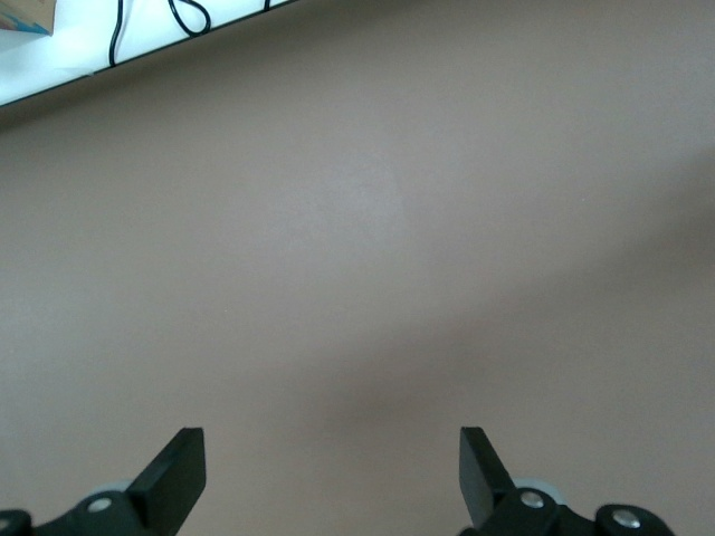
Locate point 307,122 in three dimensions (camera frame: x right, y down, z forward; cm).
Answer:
(-7.0, -19.8, 56.8)

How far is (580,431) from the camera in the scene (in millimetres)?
566

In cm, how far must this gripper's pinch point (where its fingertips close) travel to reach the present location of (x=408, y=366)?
42.0

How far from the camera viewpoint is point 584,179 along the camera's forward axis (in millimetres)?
555

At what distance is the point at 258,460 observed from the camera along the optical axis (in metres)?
0.586

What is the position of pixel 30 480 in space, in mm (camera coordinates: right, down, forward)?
(-461, 290, 601)

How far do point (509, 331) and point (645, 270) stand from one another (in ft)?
0.624

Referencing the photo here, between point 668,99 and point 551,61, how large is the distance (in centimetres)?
15.6

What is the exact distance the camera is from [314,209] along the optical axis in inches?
22.50

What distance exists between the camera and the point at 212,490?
23.25 inches

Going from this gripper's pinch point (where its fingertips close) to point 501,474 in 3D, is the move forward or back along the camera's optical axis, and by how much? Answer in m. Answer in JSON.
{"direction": "back", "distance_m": 0.047}

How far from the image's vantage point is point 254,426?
1.919 ft

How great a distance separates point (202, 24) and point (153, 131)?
0.156 metres

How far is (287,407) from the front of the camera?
1.910 ft

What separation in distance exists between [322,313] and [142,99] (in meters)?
0.375

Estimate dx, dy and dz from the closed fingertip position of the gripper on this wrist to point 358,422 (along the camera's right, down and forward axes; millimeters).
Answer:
(7, 138, 414)

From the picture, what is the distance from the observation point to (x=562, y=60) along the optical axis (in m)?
0.551

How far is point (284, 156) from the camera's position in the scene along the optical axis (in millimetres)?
571

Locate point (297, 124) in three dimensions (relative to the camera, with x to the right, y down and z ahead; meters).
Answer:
(-0.083, -0.195, 0.569)

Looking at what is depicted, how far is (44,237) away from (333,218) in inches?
15.74

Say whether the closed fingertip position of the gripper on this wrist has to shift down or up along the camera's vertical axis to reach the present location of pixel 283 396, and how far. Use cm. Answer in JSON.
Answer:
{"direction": "down", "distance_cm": 10.5}

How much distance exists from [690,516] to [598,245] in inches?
14.72
